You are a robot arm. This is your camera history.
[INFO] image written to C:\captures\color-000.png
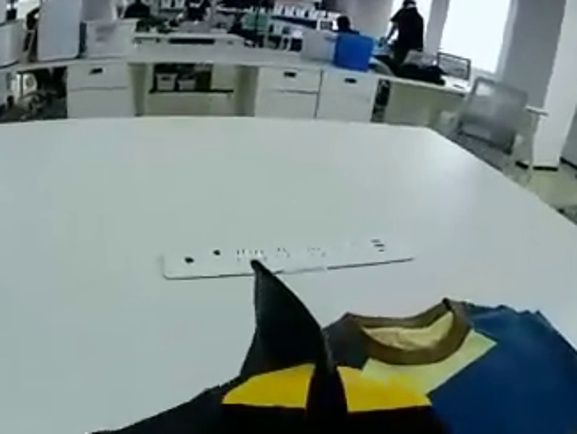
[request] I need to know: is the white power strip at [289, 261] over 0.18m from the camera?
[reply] yes
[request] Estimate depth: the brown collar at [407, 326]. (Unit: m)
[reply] 0.335m
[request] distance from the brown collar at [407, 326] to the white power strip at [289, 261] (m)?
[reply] 0.151m
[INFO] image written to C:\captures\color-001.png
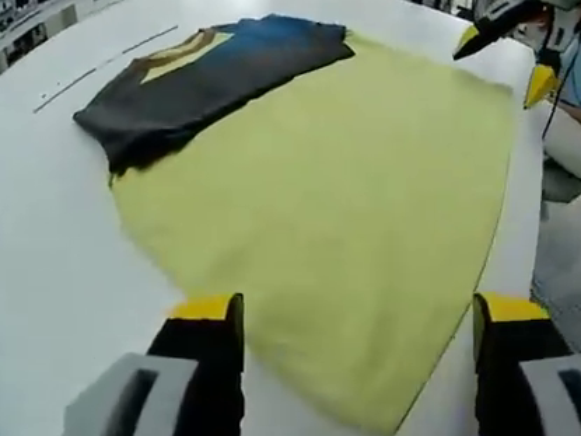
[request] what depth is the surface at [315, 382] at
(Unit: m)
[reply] 0.127m
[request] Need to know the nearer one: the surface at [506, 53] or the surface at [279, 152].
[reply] the surface at [279, 152]
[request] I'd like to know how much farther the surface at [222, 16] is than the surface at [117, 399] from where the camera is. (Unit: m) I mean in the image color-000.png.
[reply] 4.792m
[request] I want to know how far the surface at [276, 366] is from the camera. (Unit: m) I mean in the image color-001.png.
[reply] 0.134m
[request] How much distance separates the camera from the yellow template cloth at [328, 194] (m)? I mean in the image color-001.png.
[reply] 0.192m
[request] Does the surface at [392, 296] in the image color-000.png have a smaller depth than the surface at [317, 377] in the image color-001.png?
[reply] no
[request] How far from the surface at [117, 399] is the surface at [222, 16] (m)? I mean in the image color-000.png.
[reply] 5.806m
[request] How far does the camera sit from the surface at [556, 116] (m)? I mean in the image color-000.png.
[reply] 3.322m
